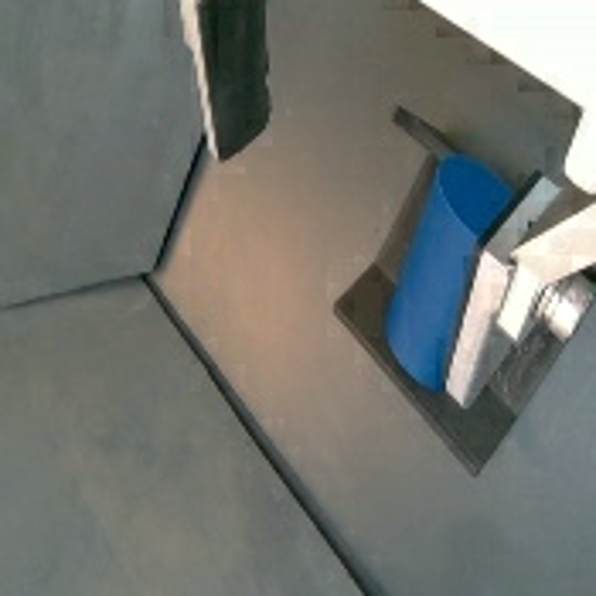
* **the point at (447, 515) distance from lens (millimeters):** 348
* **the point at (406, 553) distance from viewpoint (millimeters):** 365
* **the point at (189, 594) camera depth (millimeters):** 380
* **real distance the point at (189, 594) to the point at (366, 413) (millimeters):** 162
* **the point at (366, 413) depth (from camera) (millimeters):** 379
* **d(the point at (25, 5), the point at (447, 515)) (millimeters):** 408
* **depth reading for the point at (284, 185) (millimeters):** 410
